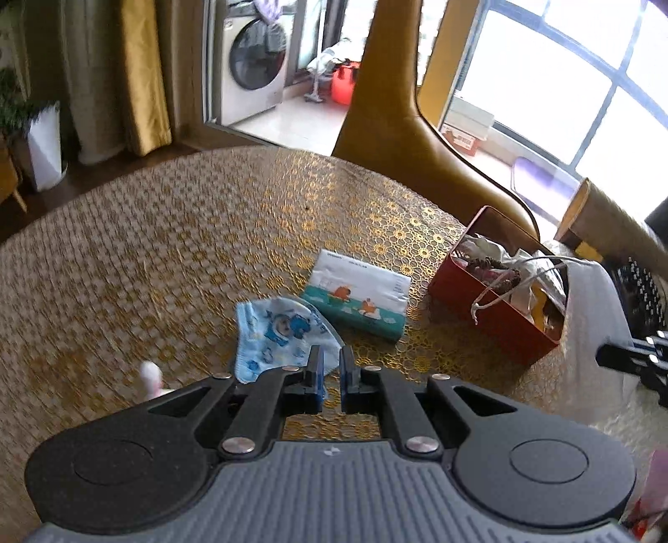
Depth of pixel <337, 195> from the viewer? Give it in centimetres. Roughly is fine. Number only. 49
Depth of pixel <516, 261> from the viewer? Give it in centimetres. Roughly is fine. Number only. 36
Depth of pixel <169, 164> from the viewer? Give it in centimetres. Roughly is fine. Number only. 48
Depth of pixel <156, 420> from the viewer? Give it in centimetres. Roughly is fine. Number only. 6
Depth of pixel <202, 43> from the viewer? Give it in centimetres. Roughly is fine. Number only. 103
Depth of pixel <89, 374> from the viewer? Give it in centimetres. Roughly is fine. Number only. 25
